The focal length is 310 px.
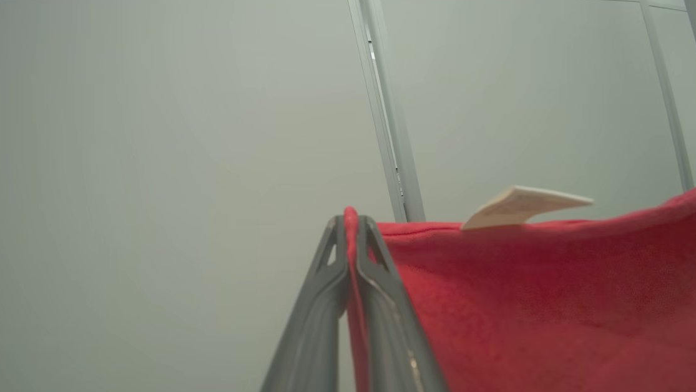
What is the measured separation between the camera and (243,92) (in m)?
0.567

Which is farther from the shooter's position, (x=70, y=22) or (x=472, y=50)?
(x=472, y=50)

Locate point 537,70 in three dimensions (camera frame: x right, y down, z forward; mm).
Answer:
(493, -326, 769)

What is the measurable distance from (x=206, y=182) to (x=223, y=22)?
0.300 m

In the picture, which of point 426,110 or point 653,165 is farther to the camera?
point 653,165

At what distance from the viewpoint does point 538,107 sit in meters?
0.763

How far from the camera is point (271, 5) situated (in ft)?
1.926

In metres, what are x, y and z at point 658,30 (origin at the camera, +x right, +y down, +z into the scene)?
(0.995, -0.527, 0.891)

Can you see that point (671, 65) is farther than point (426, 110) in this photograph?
Yes

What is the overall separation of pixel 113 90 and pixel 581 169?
3.460 ft

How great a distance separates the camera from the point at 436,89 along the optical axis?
2.251ft

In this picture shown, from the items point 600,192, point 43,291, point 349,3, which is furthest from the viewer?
point 600,192

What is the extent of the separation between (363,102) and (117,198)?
476 mm

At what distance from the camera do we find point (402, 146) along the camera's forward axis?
660mm

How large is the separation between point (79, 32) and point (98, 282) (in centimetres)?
41.0

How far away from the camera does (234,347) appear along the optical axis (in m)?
0.546

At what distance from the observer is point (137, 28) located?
0.514 m

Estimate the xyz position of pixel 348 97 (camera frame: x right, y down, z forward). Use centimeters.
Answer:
(0.0, -20.4, 63.0)

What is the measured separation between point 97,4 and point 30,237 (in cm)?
39.3

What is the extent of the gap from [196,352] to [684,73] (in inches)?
61.77

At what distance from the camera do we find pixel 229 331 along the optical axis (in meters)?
0.545

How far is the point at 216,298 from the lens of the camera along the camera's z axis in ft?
1.785

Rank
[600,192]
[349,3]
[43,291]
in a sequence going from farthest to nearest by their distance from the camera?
[600,192] → [349,3] → [43,291]
